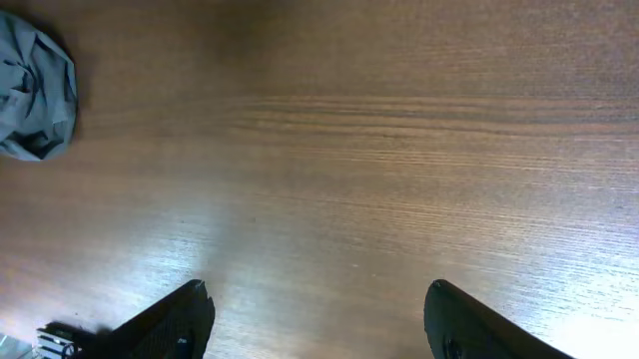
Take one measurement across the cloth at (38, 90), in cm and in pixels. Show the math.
Actual size ≈ 17.1 cm
Endpoints: (38, 31), (38, 160)
Size in the image = 160 − 31 = 129 px
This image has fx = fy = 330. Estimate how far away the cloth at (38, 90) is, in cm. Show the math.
Distance = focal length × actual size ÷ size in the image = 330 × 17.1 ÷ 129 = 43.7 cm
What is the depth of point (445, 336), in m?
0.083
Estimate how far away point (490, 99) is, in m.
0.266
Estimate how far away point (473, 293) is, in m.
0.292
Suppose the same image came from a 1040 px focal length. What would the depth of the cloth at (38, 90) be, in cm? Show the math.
Distance = focal length × actual size ÷ size in the image = 1040 × 17.1 ÷ 129 = 137.9 cm
